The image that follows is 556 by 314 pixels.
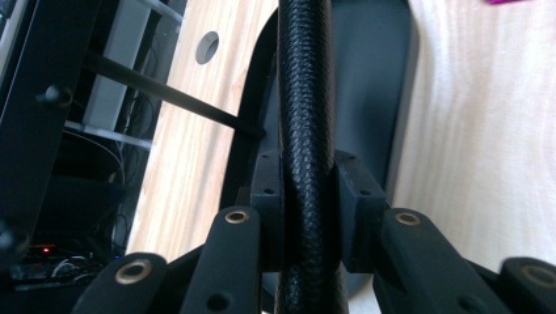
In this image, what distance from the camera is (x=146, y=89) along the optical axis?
7.89 inches

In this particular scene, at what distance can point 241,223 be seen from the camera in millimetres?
70

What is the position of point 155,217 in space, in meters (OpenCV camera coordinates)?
(-0.173, 0.085, 0.399)

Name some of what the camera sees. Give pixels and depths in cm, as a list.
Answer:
- black rod (304, 98): 9.8 cm

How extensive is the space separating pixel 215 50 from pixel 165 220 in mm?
242

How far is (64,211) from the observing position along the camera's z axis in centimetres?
141.9

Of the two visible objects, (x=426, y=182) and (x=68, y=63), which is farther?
(x=426, y=182)

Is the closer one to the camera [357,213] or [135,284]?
[135,284]

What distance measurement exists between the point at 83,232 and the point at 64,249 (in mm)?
118

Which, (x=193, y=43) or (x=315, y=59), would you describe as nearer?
(x=315, y=59)

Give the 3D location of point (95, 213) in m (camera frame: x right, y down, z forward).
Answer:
(-1.000, 0.310, 1.542)

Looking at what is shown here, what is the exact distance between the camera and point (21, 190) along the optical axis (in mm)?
145

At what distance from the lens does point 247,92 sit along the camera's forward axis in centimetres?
29.0

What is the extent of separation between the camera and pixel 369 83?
24.1 centimetres

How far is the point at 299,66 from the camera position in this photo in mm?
103

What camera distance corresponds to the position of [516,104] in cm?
18.0

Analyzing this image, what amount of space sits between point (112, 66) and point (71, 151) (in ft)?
5.45
